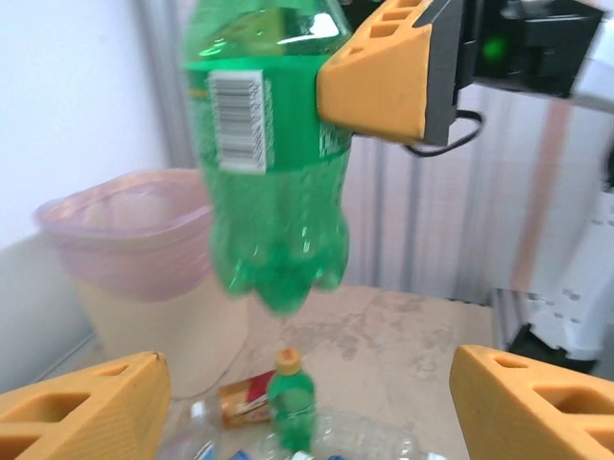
Question: For the yellow cap at (289, 356) and the barcode to be equally far from the camera by moving only the barcode, should the barcode go toward the camera or away from the camera?
Answer: away from the camera

Question: If each object's y is its pixel distance from the top edge of the image, which is nearer zero, the green Sprite bottle at (273, 162) or the yellow cap at (289, 356)?
Answer: the green Sprite bottle

